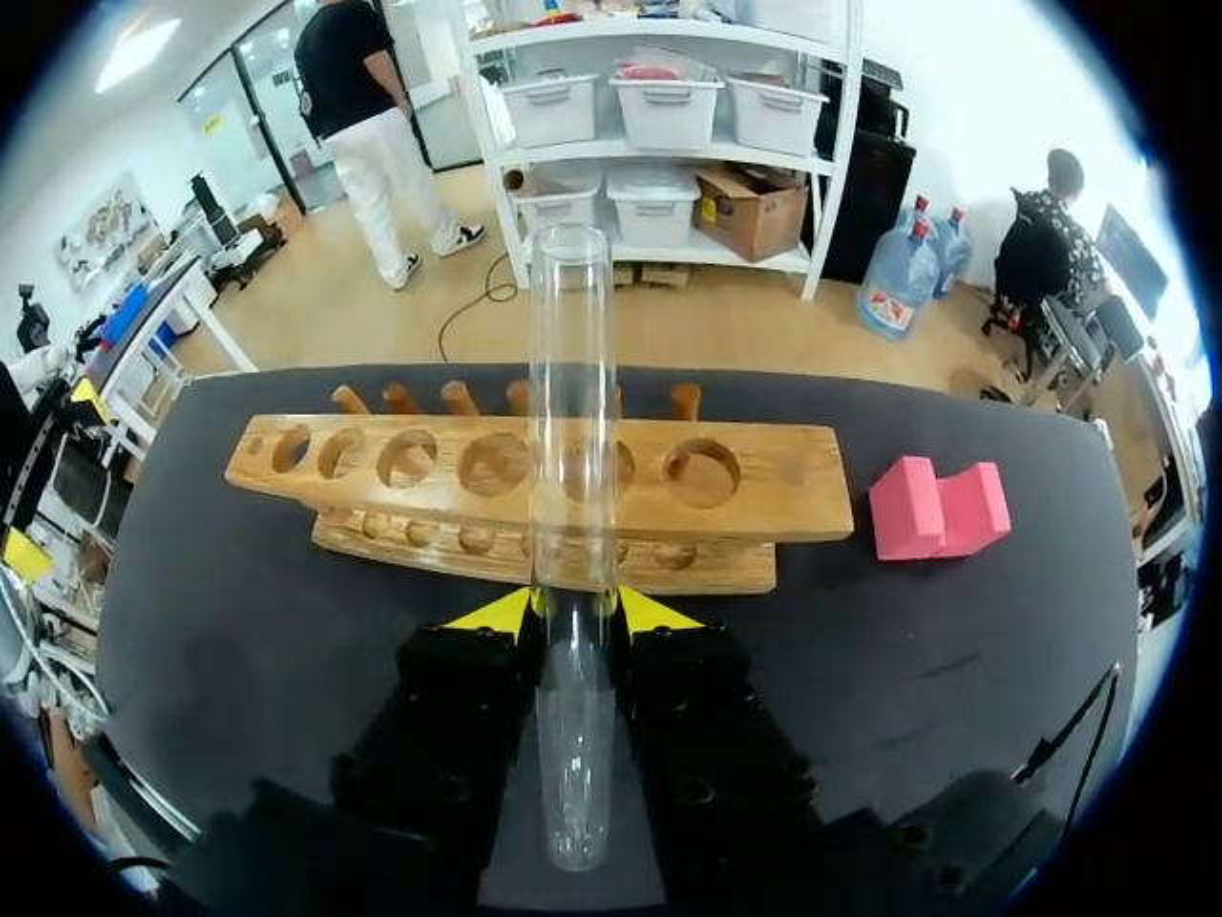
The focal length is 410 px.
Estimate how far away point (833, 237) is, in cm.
122.9
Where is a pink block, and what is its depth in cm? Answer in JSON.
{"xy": [905, 497], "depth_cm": 14.4}
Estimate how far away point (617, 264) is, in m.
1.456
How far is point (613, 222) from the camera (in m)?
1.343
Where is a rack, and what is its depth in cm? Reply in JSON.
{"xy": [499, 161], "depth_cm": 104.5}
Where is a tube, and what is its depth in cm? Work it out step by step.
Location: (569, 425)
Opposite edges: (529, 548), (615, 548)
Size in pixels = 615 − 529 = 86 px
Real size ≈ 2.2 cm
Depth = focal length × real size / size in pixels = 410 × 2.2 / 86 = 10.5 cm
